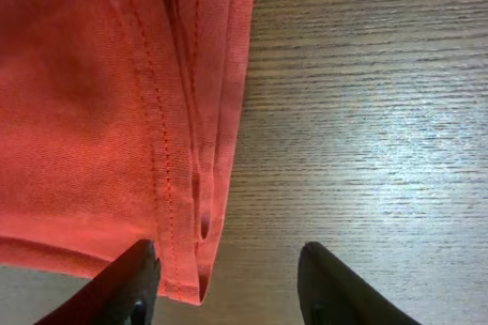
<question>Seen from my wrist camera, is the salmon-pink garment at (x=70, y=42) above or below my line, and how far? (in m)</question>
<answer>up 0.052 m</answer>
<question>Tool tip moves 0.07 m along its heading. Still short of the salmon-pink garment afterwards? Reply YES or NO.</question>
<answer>NO</answer>
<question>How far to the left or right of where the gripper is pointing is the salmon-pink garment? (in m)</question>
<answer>left 0.049 m</answer>
